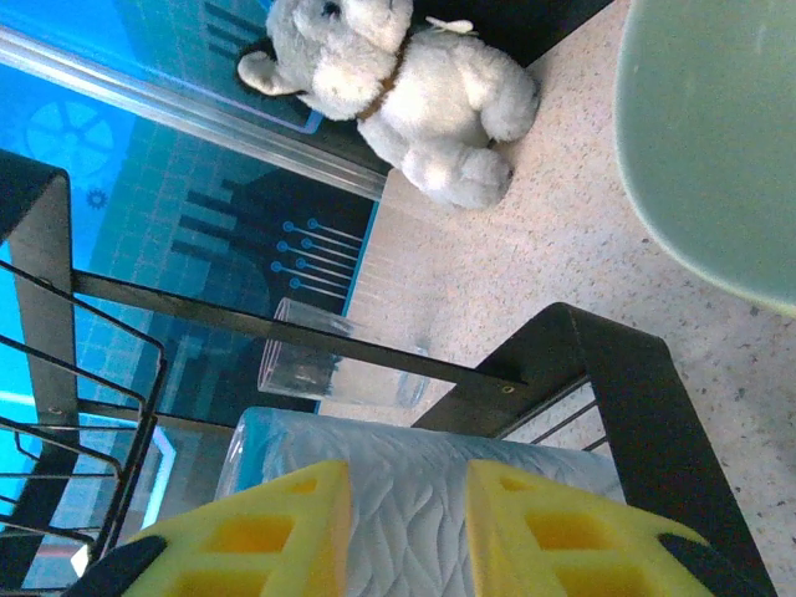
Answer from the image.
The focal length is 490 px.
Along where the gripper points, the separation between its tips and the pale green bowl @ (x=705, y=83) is 0.081 meters.
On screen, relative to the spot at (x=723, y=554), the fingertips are higher.
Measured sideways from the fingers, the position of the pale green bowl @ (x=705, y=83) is 0.084 meters to the right.
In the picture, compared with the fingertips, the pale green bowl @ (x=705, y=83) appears higher.
